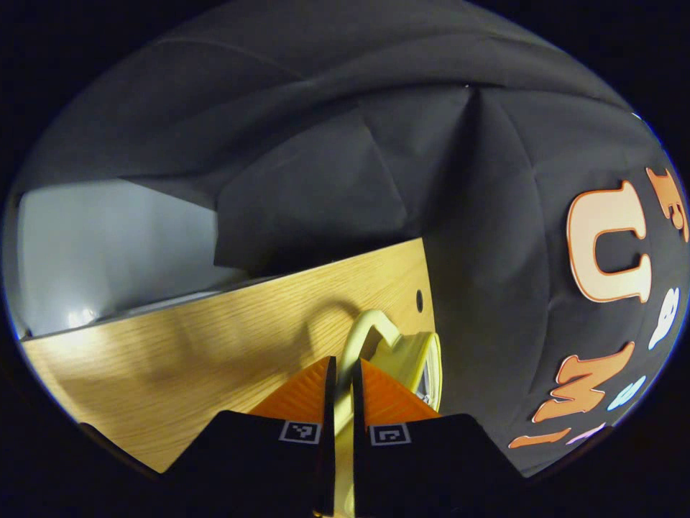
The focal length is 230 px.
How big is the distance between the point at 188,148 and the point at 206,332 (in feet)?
2.241

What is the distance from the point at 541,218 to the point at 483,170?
20.4 cm

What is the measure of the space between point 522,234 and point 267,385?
2.008 ft

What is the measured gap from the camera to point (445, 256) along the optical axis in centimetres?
60.2

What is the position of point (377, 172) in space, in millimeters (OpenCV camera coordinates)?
(91, -275, 597)

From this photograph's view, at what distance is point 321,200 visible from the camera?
66.7 cm

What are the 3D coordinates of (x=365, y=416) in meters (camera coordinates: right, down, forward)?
(0.009, 0.076, 0.077)

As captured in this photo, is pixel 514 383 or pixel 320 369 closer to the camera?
pixel 320 369

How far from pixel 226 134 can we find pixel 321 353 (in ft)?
2.143

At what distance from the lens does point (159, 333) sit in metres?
0.088

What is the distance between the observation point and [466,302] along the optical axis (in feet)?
1.915

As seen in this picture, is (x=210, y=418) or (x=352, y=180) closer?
(x=210, y=418)

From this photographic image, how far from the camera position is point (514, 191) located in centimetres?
43.8

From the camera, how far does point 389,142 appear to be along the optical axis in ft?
1.791

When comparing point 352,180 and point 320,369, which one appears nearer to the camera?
point 320,369

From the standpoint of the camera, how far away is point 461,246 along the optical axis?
1.847ft

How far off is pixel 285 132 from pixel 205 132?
0.236m

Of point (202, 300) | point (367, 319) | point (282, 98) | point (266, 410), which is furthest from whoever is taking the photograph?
point (282, 98)

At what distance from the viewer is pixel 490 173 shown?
0.464 m

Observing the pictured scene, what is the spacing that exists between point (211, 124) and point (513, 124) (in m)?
0.787

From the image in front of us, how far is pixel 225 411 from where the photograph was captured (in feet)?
0.207

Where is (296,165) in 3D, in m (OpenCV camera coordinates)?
(-0.146, -0.321, 0.630)

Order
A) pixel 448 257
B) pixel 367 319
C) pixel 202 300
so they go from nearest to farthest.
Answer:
pixel 202 300
pixel 367 319
pixel 448 257
